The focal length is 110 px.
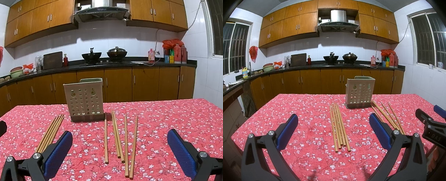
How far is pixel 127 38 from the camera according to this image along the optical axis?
193.1cm

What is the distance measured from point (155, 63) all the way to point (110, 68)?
661 mm

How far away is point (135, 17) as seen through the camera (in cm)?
150.3

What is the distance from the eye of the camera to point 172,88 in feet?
5.311

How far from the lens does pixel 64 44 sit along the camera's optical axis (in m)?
1.889

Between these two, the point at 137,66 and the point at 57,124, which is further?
the point at 137,66

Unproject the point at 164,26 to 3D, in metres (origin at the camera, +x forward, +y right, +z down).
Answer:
(1.696, 0.942, -1.204)

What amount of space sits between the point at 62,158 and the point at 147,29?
2.311 meters

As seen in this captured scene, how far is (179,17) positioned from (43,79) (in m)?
2.520

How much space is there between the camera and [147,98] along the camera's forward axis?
5.389 feet

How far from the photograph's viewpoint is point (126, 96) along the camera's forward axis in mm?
1616

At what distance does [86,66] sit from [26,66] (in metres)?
1.447

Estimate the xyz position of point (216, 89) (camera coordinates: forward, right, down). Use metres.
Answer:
(1.105, 1.494, -0.043)

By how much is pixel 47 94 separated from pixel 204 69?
2.468 m

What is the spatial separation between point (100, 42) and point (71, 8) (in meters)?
0.837

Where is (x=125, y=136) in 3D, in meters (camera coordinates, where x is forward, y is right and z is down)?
(0.301, 0.038, 0.128)

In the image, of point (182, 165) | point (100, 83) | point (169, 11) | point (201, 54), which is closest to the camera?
point (182, 165)

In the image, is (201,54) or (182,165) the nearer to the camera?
(182,165)

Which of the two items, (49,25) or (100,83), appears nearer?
(100,83)

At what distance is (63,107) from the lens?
53.3cm

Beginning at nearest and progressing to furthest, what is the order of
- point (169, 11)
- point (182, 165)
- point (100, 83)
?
point (182, 165)
point (100, 83)
point (169, 11)

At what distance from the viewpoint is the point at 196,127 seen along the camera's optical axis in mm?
294

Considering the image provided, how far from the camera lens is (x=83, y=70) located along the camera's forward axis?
4.854 feet
